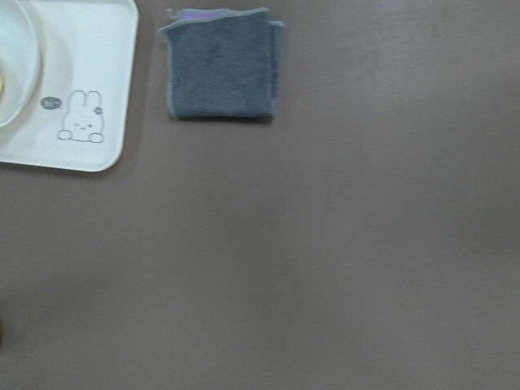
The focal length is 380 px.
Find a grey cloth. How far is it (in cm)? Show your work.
Position in the image: (224, 54)
Endpoints: (169, 63), (280, 62)
Apparent size = sqrt((280 - 169)^2 + (63 - 62)^2) = 111 px
True size: about 13.2 cm
Distance from the camera = focal length * true size / apparent size = 380 * 13.2 / 111 = 45.2 cm
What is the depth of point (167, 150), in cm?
44.9
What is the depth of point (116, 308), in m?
0.44
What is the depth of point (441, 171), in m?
0.41
